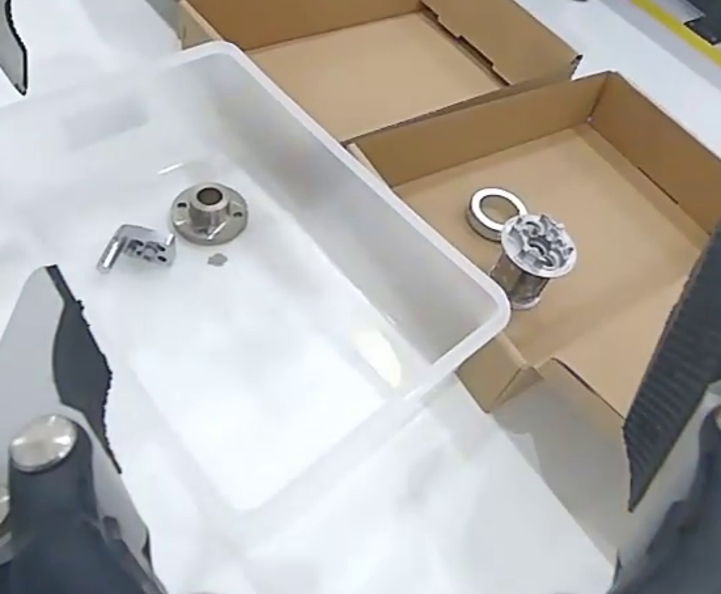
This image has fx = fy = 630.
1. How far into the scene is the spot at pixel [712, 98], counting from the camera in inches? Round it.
Somewhere near 65 inches.
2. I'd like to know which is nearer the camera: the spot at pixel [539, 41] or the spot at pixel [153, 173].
The closer one is the spot at pixel [153, 173].
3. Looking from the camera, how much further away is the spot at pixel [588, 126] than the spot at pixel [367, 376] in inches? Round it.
Around 8 inches, I think.
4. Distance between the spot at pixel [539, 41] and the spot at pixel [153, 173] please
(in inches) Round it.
roughly 15 inches
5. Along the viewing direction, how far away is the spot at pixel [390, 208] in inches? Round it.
It's roughly 16 inches from the lens.
